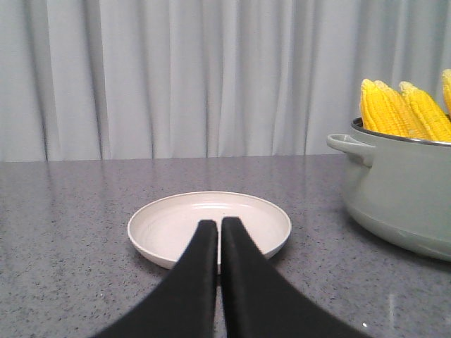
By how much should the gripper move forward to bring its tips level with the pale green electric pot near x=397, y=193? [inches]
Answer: 9.0 inches
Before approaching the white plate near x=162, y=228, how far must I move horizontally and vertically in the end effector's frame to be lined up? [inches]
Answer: Left 2.5 inches, down 7.0 inches
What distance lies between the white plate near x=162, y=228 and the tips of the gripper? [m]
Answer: 0.335 meters
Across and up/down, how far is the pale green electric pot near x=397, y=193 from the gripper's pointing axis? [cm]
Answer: Right 19.5 centimeters, down 10.5 centimeters
